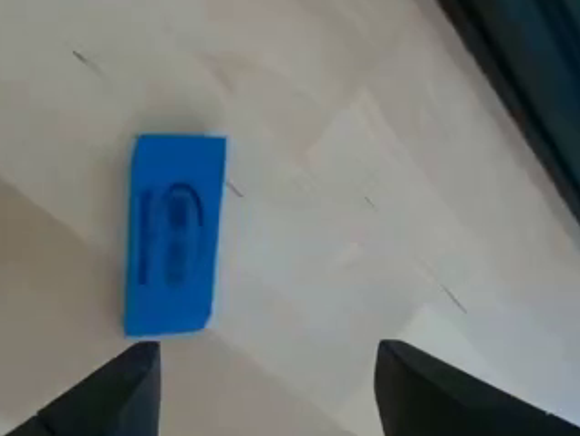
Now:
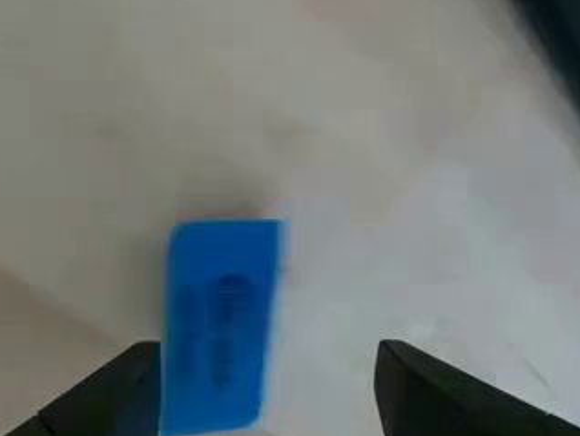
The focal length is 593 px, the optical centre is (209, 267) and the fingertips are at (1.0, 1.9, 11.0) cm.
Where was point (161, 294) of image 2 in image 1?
[124, 197]
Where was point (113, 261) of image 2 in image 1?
[83, 167]
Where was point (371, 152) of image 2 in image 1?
[301, 86]
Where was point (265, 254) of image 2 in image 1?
[213, 168]
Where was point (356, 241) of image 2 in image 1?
[291, 163]
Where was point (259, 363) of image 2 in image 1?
[211, 270]
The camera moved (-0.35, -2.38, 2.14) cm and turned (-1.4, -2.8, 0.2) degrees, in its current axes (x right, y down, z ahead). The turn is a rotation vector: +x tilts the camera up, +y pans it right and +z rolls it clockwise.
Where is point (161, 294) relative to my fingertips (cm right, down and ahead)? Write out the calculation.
In image 1: (124, 197)
Lens distortion: small
Corrected for the turn = (124, 197) rotated by (1.4, 2.8, -0.2) degrees = (153, 183)
Shift in y = 183 - 294 = -111 px
Pixels from centre = 183 - 267 = -84 px
Depth = (focal length * move down - pixels from centre * move ahead) / shift = (593 * (-2.38) - (-84) * 2.14) / (-111) = (-1411.34 - (-179.76)) / (-111) = -1231.58 / (-111) = 11.1 cm
Right of the camera = (x - centre x) * depth / focal length = (161 - 209) * 11.1 / 593 = -0.9 cm
Down from the camera = (y - centre y) * depth / focal length = (294 - 267) * 11.1 / 593 = 0.5 cm
Offset = (right, down, depth) - fingertips = (-0.9, 0.5, 11.1) - (1.0, 1.9, 11.0) = (-1.9, -1.4, 0.1) cm
Between the fingers? maybe
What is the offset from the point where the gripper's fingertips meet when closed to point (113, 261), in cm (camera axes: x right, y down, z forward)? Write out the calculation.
In image 1: (83, 167)
Lens distortion: small
Corrected for the turn = (83, 167) rotated by (1.4, 2.8, -0.2) degrees = (112, 153)
Shift in y = 153 - 261 = -108 px
Pixels from centre = 153 - 267 = -114 px
Depth = (focal length * move down - pixels from centre * move ahead) / shift = (593 * (-2.38) - (-114) * 2.14) / (-108) = (-1411.34 - (-243.96)) / (-108) = -1167.38 / (-108) = 10.8 cm
Right of the camera = (x - centre x) * depth / focal length = (113 - 209) * 10.8 / 593 = -1.7 cm
Down from the camera = (y - centre y) * depth / focal length = (261 - 267) * 10.8 / 593 = -0.1 cm
Offset = (right, down, depth) - fingertips = (-1.7, -0.1, 10.8) - (1.0, 1.9, 11.0) = (-2.7, -2.0, -0.2) cm
Between the fingers? no
